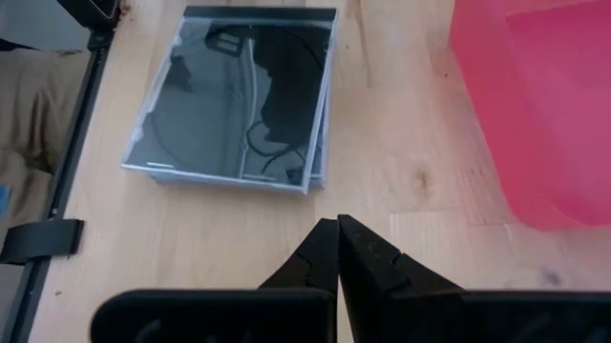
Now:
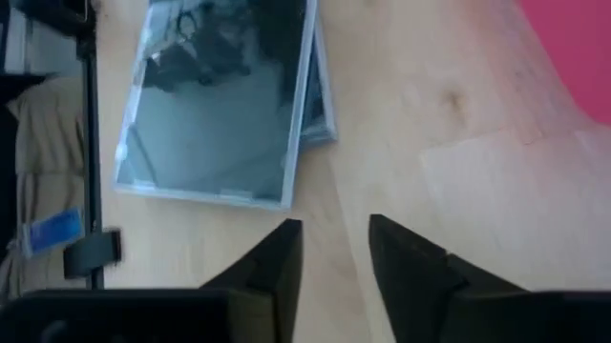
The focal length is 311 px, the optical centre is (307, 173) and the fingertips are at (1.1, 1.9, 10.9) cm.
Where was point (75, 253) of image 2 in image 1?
[22, 237]
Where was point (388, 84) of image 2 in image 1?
[374, 152]
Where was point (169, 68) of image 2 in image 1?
[192, 71]
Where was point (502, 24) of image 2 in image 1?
[465, 130]
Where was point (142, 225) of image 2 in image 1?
[113, 222]
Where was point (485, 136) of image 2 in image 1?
[441, 212]
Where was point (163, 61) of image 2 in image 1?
[188, 64]
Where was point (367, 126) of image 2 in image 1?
[351, 182]
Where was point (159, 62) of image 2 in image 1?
[185, 64]
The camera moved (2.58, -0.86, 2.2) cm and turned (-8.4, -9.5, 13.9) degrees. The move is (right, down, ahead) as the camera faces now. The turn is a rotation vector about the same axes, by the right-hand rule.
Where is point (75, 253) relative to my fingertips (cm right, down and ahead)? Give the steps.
Match in image 1: (22, 237)
Lens distortion: small
Corrected for the turn = (22, 237) rotated by (8.4, 9.5, -13.9) degrees = (126, 237)
Shift in x = 126 − 75 = 51 px
Pixels from centre = 126 − 307 = -181 px
Depth = (focal length × move right − pixels from centre × move ahead) ÷ shift = (311 × 2.58 − (-181) × 2.2) ÷ 51 = (802.38 − (-398.2)) ÷ 51 = 1200.58 ÷ 51 = 23.5 cm
Right of the camera ≈ -17.8 cm
Down from the camera ≈ 6.2 cm
Offset = (right, down, depth) − fingertips = (-17.8, 6.2, 23.5) − (1.1, 1.9, 10.9) = (-18.9, 4.3, 12.6) cm
Between the fingers? no
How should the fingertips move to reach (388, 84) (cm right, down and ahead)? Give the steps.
Match in image 1: (374, 152)
Lens distortion: small
Corrected for the turn = (374, 152) rotated by (8.4, 9.5, -13.9) degrees = (419, 80)
Shift in x = 419 − 388 = 31 px
Pixels from centre = 419 − 307 = 112 px
Depth = (focal length × move right − pixels from centre × move ahead) ÷ shift = (311 × 2.58 − 112 × 2.2) ÷ 31 = (802.38 − 246.4) ÷ 31 = 555.98 ÷ 31 = 17.9 cm
Right of the camera = (x − centre x) × depth ÷ focal length = (388 − 307) × 17.9 ÷ 311 = 4.7 cm
Down from the camera = (y − centre y) × depth ÷ focal length = (84 − 173) × 17.9 ÷ 311 = -5.1 cm
Offset = (right, down, depth) − fingertips = (4.7, -5.1, 17.9) − (1.1, 1.9, 10.9) = (3.6, -7.0, 7.0) cm
Between the fingers? no
